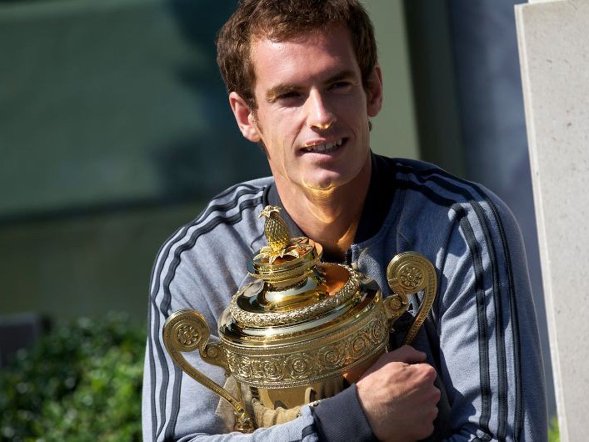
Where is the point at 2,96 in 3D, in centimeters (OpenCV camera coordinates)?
(-150, -64, 1254)

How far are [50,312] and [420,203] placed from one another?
24.1 feet

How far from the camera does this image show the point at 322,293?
17.1 feet

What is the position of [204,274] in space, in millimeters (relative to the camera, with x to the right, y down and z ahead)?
(-217, 129, 5895)

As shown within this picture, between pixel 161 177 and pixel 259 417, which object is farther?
pixel 161 177

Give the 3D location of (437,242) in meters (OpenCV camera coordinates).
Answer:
(0.32, 0.05, 5.54)

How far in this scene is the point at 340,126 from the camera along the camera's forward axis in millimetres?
5449

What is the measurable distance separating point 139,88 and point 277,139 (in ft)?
22.2

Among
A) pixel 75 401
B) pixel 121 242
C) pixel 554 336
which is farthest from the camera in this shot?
pixel 121 242

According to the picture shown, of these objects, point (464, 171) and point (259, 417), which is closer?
point (259, 417)

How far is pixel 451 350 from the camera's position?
5.38 m

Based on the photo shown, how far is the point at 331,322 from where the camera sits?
202 inches

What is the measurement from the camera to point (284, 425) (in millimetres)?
5195

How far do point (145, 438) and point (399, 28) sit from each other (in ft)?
17.8

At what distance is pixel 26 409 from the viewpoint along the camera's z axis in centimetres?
1115

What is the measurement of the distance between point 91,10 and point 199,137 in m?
0.84

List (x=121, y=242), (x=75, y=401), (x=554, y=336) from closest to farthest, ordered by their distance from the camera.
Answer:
(x=554, y=336), (x=75, y=401), (x=121, y=242)

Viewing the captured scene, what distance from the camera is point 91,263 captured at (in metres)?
12.7

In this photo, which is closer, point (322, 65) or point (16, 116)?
point (322, 65)

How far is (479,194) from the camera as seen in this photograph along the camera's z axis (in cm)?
563

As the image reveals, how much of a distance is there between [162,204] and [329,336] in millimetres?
7459

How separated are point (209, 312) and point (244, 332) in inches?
22.9

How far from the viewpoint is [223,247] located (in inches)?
236
